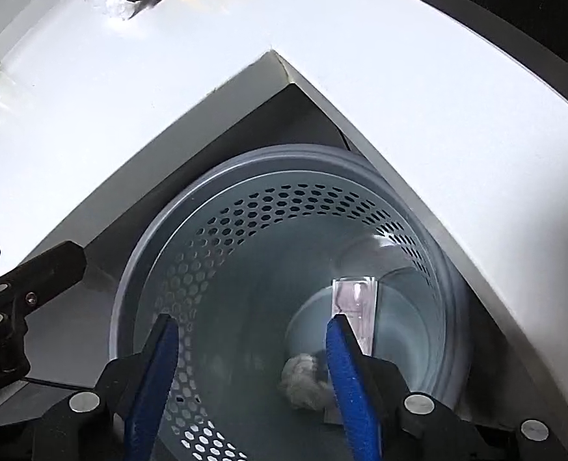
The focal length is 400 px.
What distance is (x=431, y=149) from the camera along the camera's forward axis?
0.17 metres

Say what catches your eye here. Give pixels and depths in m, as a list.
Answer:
- crumpled tissue wad (305, 381): 0.449 m
- grey perforated waste bin (185, 261): 0.347 m
- pinkish flat packet (357, 306): 0.465 m

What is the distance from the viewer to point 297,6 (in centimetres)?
25.7

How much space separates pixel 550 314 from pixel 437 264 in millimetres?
89

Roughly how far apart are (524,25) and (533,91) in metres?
0.06

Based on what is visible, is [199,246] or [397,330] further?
[397,330]

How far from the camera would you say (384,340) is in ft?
1.47

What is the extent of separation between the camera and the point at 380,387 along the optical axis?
8.8 cm

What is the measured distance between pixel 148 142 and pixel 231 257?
16.0 cm

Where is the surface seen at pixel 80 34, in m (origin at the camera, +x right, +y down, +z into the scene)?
(-0.257, -0.256, 0.423)

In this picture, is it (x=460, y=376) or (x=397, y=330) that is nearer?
(x=460, y=376)

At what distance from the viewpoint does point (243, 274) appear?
0.41m

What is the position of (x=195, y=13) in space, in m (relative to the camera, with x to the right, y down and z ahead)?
(-0.075, -0.193, 0.310)

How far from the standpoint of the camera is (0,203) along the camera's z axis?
0.33 metres

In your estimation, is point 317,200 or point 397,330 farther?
point 397,330

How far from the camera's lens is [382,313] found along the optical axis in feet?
1.48

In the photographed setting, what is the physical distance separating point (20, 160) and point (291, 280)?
1.092 feet

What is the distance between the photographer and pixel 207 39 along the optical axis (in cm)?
28.3
